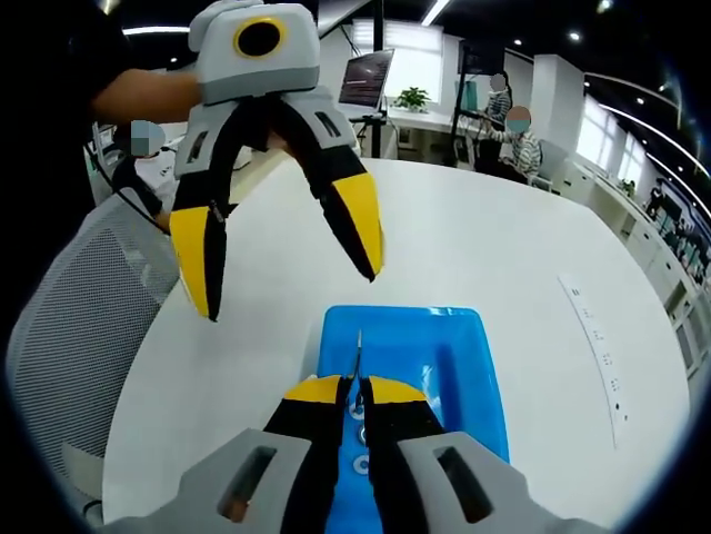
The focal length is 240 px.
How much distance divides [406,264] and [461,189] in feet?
1.059

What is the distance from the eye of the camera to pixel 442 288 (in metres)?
0.262

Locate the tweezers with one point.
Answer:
[359,354]

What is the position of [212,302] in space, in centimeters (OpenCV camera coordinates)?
(-6.0, 1.2, 8.4)

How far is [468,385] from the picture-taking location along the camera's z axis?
0.511 ft

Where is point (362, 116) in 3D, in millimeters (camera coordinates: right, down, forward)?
(17, -470, 598)

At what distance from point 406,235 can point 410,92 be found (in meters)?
2.943

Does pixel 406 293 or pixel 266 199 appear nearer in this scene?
pixel 406 293

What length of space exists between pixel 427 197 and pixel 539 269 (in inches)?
10.05

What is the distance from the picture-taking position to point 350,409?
0.159 metres

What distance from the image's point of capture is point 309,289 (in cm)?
25.6

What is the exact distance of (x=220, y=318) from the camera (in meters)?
0.220

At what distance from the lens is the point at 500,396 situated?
0.119 meters

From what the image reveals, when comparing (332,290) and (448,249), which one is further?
(448,249)

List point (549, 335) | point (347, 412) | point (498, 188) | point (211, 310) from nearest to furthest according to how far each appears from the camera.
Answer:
point (211, 310) → point (347, 412) → point (549, 335) → point (498, 188)

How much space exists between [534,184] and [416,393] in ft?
6.926

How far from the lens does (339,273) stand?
0.908 ft

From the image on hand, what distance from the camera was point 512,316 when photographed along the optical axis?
23.0 cm
